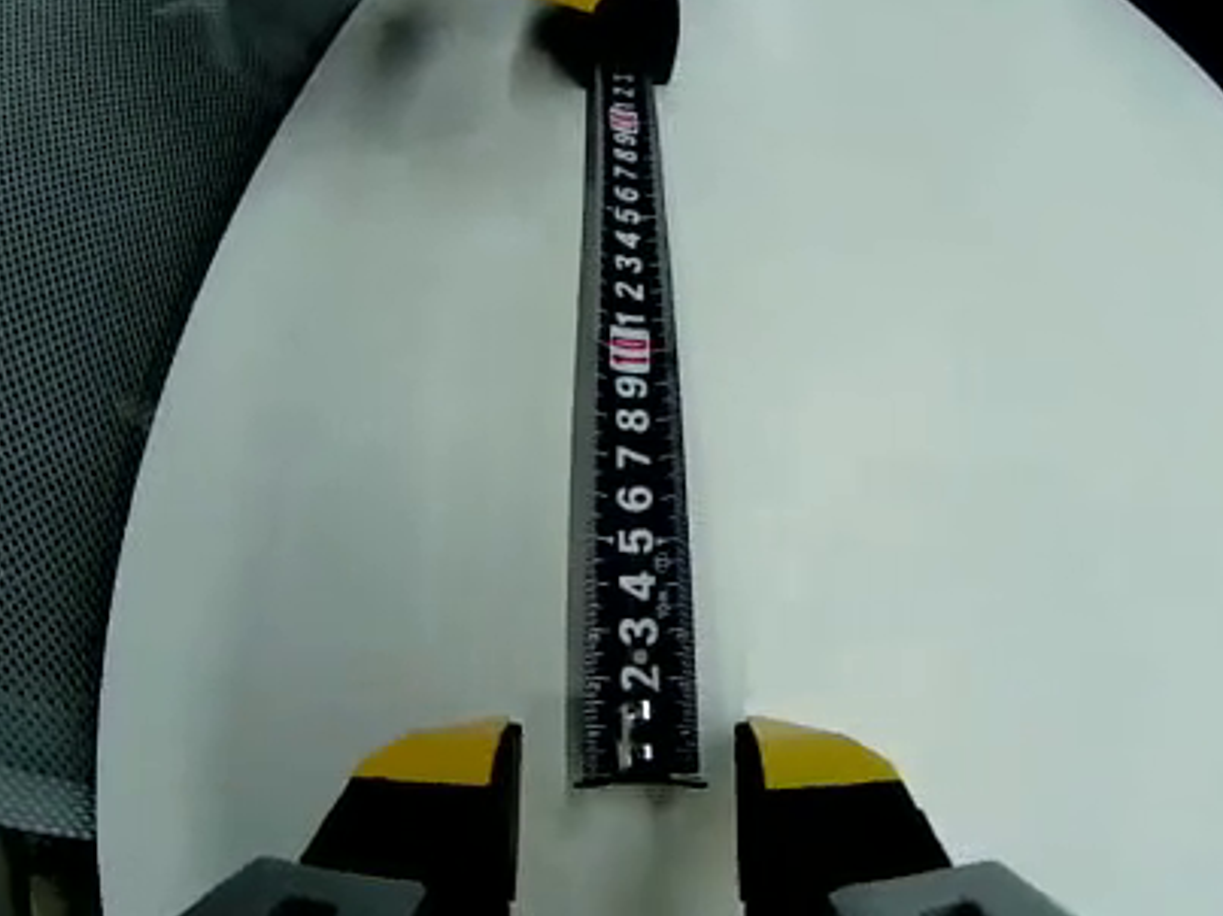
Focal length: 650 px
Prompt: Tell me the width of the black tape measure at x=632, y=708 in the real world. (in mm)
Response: 25mm

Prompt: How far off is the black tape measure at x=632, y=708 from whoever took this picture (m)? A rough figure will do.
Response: 0.12m

